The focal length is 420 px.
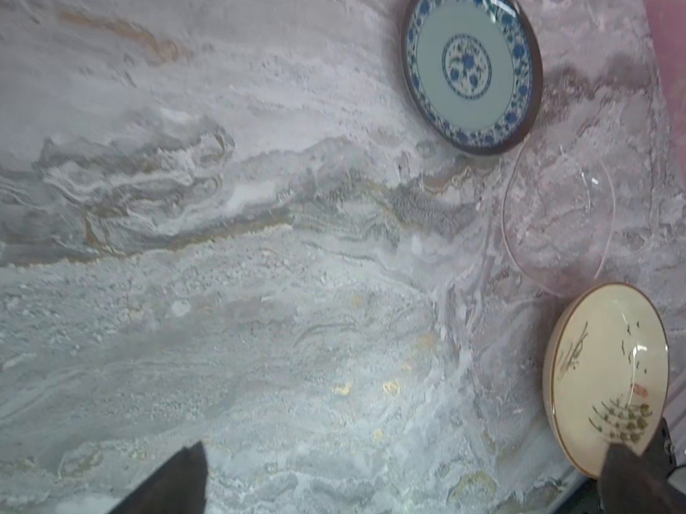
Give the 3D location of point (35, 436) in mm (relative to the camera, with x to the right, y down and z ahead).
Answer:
(-168, 92, 268)

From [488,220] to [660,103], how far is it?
0.990 feet

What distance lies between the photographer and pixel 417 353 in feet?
1.143

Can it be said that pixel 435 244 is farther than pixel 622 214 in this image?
No

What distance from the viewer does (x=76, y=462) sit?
0.275m

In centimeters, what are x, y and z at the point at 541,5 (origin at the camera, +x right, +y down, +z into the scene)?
(20.1, -23.8, 38.4)

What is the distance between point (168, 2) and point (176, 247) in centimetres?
14.7

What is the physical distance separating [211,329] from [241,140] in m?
0.121

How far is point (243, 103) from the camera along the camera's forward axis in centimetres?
29.7

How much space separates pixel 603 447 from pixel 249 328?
1.241 feet

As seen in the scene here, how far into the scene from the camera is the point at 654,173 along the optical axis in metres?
0.448

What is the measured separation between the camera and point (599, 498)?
41.1 cm

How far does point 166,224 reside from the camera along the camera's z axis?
285 mm

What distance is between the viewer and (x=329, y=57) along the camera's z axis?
0.315m

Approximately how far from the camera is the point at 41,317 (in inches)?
10.49

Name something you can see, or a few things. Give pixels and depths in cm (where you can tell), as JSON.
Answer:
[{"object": "clear glass plate", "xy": [558, 220]}, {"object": "blue-patterned plate", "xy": [471, 63], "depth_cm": 35.4}]

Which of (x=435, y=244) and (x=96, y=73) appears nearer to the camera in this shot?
(x=96, y=73)
